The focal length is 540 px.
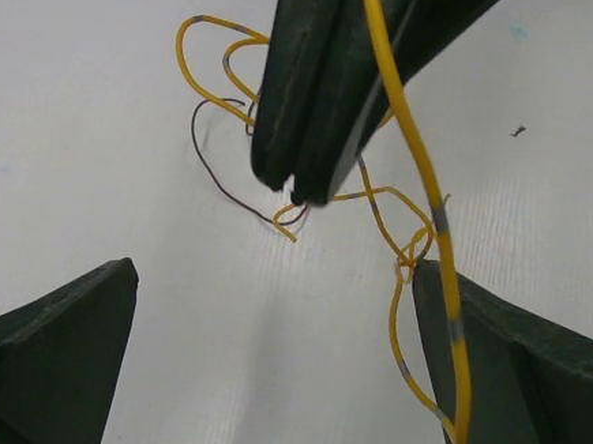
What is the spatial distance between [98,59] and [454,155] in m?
0.267

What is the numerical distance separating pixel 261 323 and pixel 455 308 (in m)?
0.219

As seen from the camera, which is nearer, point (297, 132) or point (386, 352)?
point (297, 132)

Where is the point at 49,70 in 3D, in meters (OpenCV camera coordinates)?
(-0.184, -0.113, 0.392)

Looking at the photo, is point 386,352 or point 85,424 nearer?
point 85,424

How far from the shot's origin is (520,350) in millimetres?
85

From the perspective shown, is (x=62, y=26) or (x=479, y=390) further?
(x=62, y=26)

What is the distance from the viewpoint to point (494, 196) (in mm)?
343

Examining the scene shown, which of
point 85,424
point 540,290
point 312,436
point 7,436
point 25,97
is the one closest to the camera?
point 7,436

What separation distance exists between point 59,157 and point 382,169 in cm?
22.1

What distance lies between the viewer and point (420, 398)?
0.299 m

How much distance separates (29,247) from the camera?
1.124 feet

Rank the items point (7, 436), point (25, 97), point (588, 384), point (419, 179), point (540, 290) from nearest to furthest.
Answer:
point (588, 384), point (7, 436), point (540, 290), point (419, 179), point (25, 97)

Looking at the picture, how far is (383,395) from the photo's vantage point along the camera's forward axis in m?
0.304

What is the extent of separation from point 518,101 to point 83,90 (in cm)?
30.9

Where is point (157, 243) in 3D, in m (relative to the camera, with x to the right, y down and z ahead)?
(-0.089, 0.013, 0.341)

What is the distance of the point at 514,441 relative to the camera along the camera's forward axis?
0.284 feet

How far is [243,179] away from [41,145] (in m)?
0.146

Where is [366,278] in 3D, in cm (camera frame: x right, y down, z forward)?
(4.3, 3.5, 32.8)

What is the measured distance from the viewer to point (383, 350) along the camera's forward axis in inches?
12.30

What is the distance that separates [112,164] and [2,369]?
296 millimetres

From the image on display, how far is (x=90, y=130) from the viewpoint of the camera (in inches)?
14.64

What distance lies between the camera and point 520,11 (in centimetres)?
39.4
